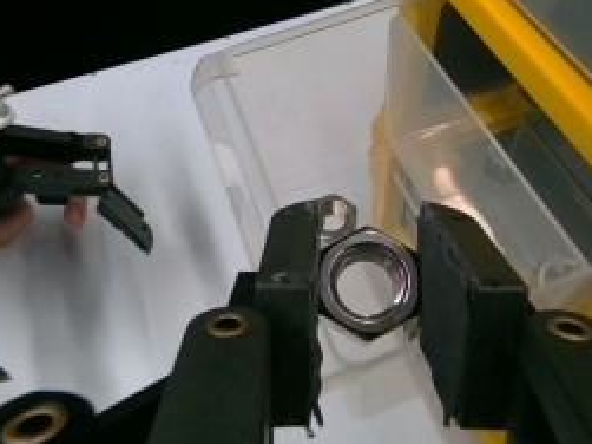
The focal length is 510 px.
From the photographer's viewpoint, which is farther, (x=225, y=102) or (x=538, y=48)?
(x=225, y=102)

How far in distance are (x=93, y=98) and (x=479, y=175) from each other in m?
0.379

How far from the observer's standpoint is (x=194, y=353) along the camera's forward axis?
0.211ft

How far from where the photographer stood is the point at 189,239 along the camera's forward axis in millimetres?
371

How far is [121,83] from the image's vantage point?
1.496ft

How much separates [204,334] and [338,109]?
0.555 ft

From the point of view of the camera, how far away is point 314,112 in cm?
21.7

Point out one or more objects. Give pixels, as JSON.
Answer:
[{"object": "steel nut", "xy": [364, 279]}, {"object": "open clear drawer", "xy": [291, 123]}]

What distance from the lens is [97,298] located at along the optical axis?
35.2 centimetres

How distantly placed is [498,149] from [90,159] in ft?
0.751

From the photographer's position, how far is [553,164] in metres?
0.245

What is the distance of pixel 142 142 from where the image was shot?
420 mm

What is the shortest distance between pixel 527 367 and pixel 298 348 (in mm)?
32

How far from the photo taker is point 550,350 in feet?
0.205

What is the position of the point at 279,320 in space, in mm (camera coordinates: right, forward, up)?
(-2, 77, -14)

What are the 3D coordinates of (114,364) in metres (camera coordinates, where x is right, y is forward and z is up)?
(-0.113, 0.328, -0.089)

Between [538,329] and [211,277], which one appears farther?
[211,277]

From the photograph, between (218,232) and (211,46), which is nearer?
(218,232)
